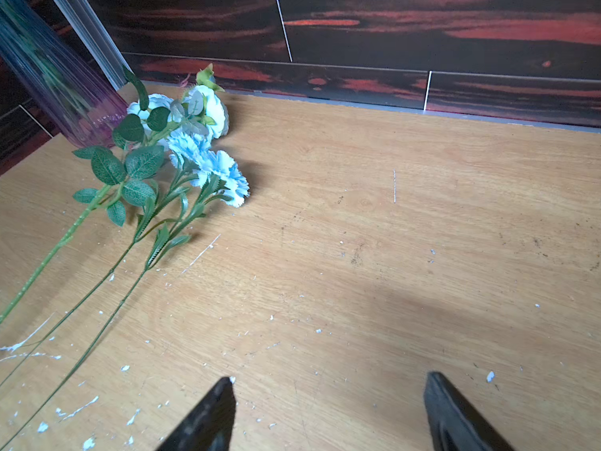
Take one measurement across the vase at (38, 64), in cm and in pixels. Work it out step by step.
Actual span ≈ 7.6 cm
Edges: (20, 80), (63, 42)
Apparent span = √((63 − 20)² + (80 − 42)²) = 57 px
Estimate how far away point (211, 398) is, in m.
0.085
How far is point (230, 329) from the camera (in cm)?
25.0
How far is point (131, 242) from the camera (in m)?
0.329
